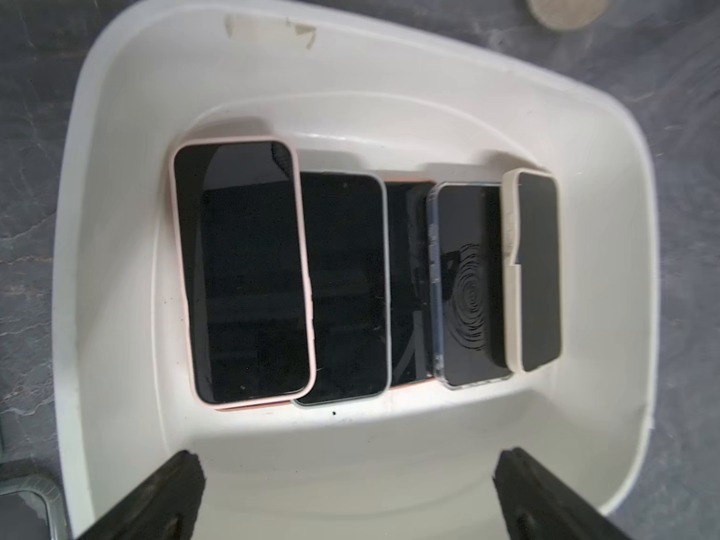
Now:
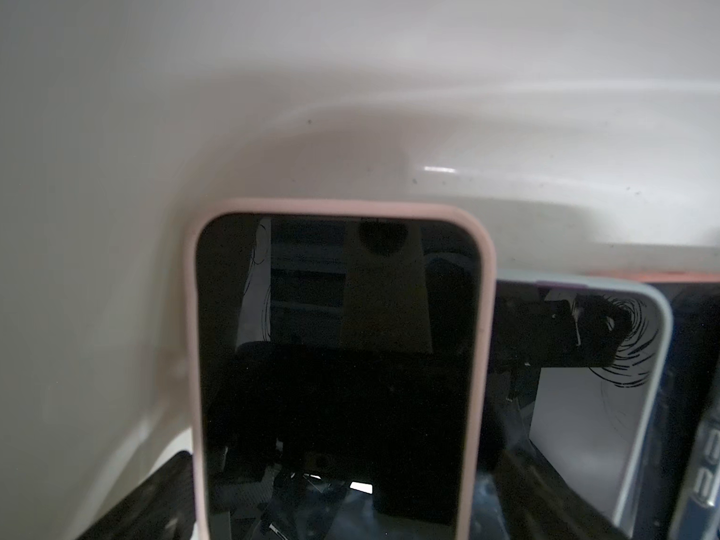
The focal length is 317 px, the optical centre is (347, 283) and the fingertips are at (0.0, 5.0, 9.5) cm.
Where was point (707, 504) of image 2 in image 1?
[434, 281]
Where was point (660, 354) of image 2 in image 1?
[389, 204]
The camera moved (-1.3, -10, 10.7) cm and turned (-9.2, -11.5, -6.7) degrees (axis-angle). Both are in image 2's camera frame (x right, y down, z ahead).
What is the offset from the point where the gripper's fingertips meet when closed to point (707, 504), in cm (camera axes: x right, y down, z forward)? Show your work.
Match in image 1: (434, 281)
Lens distortion: small
Without the rotation = (434, 281) rotated by (9.2, 11.5, 6.7) degrees = (512, 242)
Parallax in y = 242 - 504 = -262 px
Pixels from centre = 242 - 283 = -41 px
Depth = (focal length * move down - pixels from centre * move ahead) / parallax = (317 * (-10) - (-41) * 10.7) / (-262) = (-3170 - (-438.7)) / (-262) = -2731.3 / (-262) = 10.4 cm
Right of the camera ~ 11.9 cm
Down from the camera ~ 6.8 cm
From the fingertips = (right, down, depth) - fingertips = (11.9, 6.8, 10.4) - (0.0, 5.0, 9.5) = (11.9, 1.8, 0.9) cm
If I closed now, would that point be between the fingertips? no
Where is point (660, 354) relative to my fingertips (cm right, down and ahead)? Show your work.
Match in image 1: (389, 204)
Lens distortion: small, but non-square pixels can throw off triangulation
Depth ~ 9.3 cm
Right of the camera ~ 9.2 cm
Down from the camera ~ 1.9 cm
From the fingertips = (right, down, depth) - fingertips = (9.2, 1.9, 9.3) - (0.0, 5.0, 9.5) = (9.2, -3.1, -0.2) cm
If I closed now, would that point be between the fingertips? no
